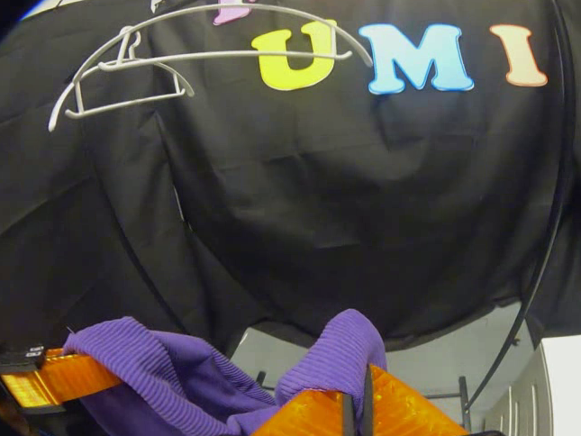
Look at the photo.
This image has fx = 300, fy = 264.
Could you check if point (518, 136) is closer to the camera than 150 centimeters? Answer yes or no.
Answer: Yes.
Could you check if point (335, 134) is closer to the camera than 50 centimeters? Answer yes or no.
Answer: No.
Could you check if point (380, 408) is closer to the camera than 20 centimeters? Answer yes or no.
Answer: Yes.
